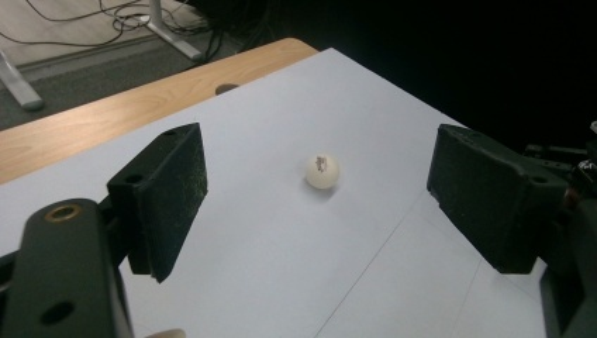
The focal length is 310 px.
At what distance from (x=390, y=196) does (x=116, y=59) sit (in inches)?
68.19

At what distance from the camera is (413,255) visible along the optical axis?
1.066 feet

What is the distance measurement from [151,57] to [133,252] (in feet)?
6.21

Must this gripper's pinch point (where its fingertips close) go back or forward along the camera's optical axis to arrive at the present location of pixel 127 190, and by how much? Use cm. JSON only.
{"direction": "back", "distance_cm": 3.9}

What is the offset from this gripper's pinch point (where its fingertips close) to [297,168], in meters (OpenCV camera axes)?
(-0.005, 0.004, 0.267)

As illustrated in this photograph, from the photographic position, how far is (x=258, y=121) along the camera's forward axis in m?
0.42

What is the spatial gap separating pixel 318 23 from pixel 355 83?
1.06 m

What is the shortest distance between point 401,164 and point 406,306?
0.20 metres

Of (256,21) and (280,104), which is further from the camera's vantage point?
(256,21)

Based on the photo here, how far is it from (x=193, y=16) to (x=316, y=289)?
227.0 centimetres

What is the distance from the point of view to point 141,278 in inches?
10.00

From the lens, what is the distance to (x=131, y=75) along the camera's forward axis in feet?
5.04

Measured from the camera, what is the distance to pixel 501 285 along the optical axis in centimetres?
32.4

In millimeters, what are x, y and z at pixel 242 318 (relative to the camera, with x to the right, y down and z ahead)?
(-45, 122, 248)

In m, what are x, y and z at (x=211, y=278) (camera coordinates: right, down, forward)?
(-0.075, 0.095, 0.265)

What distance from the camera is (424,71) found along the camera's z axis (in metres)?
1.11

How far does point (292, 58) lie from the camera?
23.83 inches

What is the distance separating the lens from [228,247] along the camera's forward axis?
287 mm

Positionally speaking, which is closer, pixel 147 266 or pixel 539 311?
pixel 147 266

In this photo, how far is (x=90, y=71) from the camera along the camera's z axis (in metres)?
1.49

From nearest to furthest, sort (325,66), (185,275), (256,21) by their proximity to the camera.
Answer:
(185,275) → (325,66) → (256,21)

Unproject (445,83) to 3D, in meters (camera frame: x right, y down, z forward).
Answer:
(0.508, -0.294, 1.047)

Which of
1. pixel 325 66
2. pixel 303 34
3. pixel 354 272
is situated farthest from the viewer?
pixel 303 34

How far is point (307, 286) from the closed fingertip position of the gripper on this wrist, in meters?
0.20

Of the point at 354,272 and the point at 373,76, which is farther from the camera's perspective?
the point at 373,76

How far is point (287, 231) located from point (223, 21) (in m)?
1.89

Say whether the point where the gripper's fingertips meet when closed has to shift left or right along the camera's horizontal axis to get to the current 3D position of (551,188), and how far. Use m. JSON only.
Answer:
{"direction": "right", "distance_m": 0.053}
